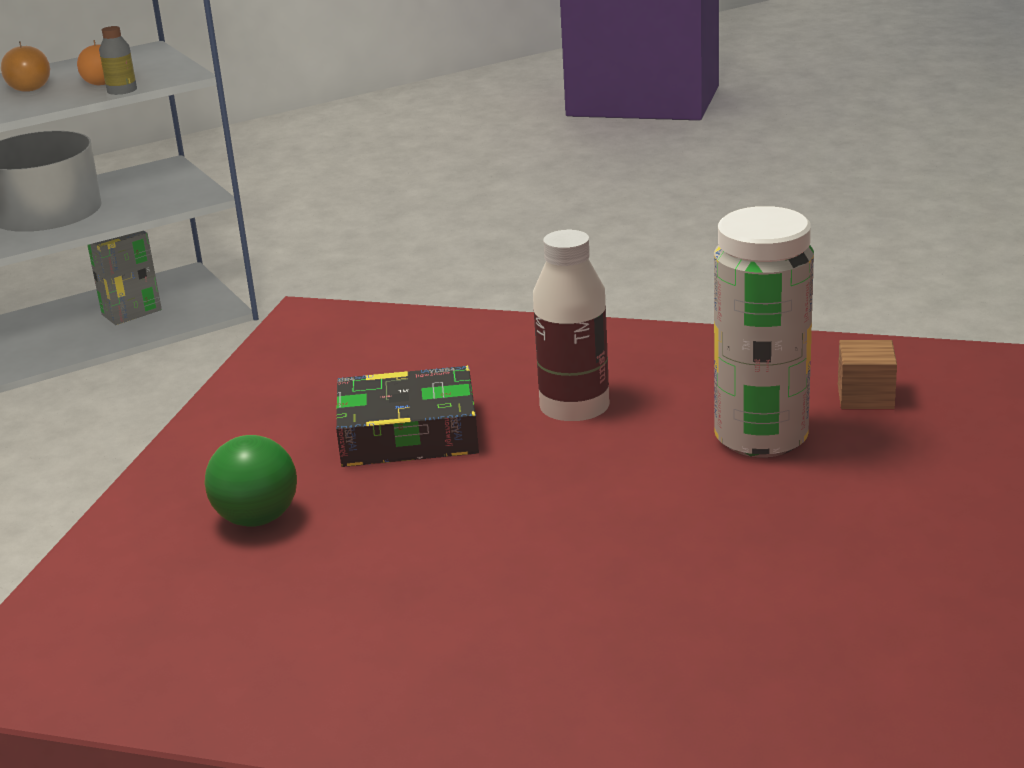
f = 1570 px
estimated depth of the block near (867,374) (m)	1.050
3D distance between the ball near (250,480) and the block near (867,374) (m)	0.413
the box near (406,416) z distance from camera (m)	1.032
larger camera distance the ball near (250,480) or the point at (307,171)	point at (307,171)
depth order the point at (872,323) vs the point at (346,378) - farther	point at (872,323)
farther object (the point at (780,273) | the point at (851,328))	point at (851,328)
